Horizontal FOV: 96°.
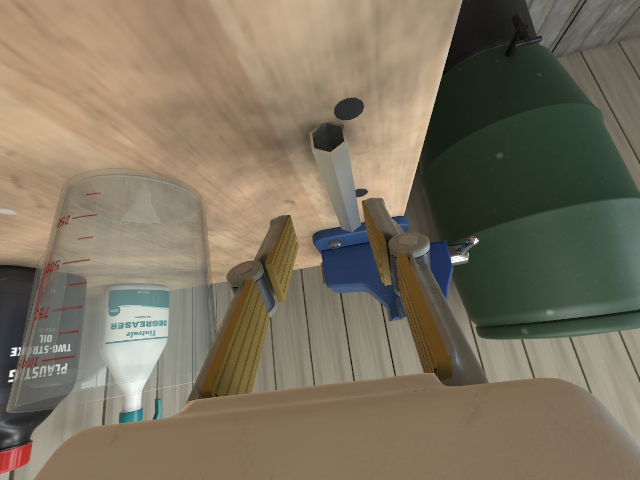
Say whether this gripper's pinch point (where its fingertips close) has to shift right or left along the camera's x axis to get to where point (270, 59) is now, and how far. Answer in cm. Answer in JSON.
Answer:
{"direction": "left", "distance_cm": 2.9}

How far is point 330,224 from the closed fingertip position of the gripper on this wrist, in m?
0.195

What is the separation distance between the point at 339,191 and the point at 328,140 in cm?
4.2

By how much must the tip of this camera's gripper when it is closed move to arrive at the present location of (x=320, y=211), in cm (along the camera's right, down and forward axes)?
(-0.5, -3.0, 15.0)

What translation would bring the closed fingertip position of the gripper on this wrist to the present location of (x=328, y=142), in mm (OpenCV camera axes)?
(1, -67, 32)

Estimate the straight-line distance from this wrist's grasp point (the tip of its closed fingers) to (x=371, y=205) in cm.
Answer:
3.1

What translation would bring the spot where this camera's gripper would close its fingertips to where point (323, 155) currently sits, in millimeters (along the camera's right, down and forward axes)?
(-3, -52, 11)

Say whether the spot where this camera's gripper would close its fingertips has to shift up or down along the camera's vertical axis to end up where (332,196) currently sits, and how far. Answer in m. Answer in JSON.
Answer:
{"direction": "up", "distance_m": 0.035}

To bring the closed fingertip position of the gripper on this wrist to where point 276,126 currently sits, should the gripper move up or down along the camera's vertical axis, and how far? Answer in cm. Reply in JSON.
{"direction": "up", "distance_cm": 7.0}

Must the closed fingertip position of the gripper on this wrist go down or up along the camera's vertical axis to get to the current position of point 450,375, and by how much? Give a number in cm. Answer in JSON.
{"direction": "down", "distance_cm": 3.6}

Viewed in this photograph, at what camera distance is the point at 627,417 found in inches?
35.38

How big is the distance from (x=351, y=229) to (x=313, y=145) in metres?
0.150

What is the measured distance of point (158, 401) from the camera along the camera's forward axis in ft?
1.665

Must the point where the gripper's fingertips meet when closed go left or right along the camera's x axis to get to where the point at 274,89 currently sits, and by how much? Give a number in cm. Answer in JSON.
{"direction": "left", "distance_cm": 3.0}

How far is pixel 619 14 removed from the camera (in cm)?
112.1

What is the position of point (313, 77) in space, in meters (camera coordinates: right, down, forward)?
(-0.003, -0.085, 0.152)

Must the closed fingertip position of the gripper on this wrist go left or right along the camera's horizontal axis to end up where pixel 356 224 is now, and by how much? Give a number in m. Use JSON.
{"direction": "right", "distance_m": 0.035}

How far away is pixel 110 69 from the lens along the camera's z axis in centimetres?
13.3

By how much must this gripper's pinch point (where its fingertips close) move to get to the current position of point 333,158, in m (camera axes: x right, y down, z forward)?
(0.003, -0.050, 0.012)
